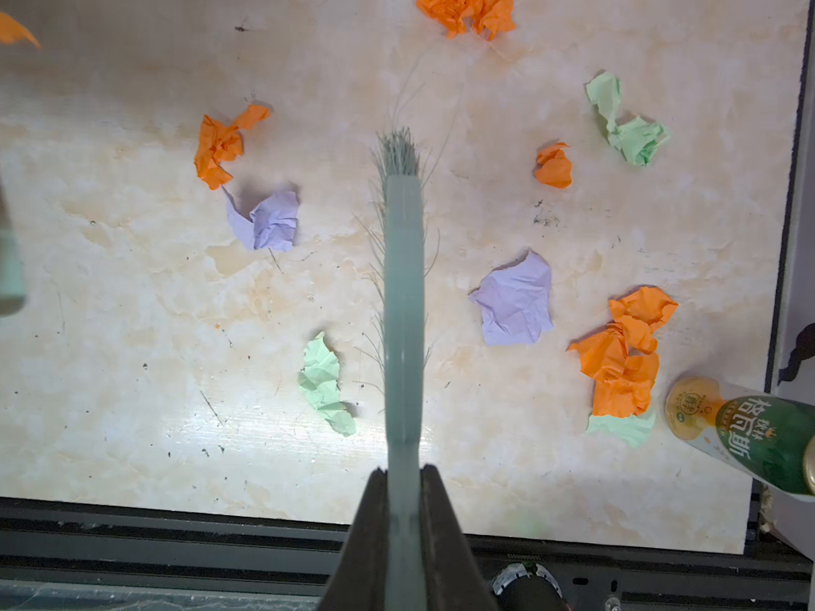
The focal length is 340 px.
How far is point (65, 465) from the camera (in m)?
0.299
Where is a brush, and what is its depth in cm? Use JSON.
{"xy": [403, 296], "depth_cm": 8.0}
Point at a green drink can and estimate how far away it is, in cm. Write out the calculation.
Pixel: (769, 439)
Edges: (752, 476), (787, 400)
Span in the image = √((787 - 752)² + (476 - 400)²) = 84 px
Actual span ≈ 6.1 cm
Depth = focal length × actual span / span in the image = 340 × 6.1 / 84 = 24.7 cm
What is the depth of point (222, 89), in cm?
30.8
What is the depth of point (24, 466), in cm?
29.7
